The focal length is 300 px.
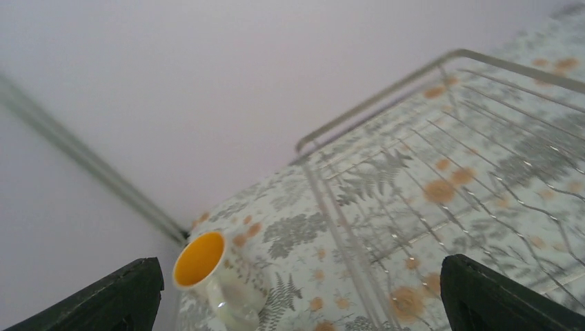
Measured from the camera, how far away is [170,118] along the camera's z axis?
567 mm

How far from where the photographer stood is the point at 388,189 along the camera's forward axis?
0.484 m

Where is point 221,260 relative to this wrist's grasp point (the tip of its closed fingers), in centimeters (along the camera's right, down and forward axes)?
(-9.3, 8.6, 28.0)

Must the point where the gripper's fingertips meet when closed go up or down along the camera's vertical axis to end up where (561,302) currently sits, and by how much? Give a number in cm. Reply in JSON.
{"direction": "down", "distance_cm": 9.6}

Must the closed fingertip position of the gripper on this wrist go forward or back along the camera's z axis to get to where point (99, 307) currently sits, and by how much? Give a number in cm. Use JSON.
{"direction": "back", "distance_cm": 2.8}

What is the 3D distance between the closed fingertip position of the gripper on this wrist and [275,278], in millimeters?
398

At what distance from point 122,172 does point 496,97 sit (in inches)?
28.45

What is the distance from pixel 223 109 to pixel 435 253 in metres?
0.435

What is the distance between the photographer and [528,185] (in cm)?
37.6

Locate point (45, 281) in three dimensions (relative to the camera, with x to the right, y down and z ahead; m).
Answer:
(-0.337, 0.159, 0.402)

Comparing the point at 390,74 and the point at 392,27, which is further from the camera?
the point at 390,74

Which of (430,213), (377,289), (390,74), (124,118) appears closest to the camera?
(377,289)

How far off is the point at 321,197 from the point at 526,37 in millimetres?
518

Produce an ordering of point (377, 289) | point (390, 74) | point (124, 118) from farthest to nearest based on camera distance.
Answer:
1. point (390, 74)
2. point (124, 118)
3. point (377, 289)

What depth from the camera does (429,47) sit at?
1.929 feet

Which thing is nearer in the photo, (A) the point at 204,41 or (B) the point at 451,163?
(B) the point at 451,163

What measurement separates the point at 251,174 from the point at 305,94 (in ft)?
0.709

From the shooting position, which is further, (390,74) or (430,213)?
(390,74)

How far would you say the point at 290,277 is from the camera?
1.490 ft

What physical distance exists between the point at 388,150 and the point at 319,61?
0.210 m

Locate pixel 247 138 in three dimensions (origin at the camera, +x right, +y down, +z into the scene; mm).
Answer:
(-97, -54, 623)

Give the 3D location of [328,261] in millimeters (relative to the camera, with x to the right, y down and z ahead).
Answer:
(51, 142, 441)

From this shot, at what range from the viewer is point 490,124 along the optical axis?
1.561ft

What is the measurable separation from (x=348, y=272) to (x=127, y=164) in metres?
0.479

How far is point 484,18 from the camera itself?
22.69 inches

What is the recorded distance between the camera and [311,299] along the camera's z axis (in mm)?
411

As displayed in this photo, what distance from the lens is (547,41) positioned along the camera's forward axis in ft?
1.806
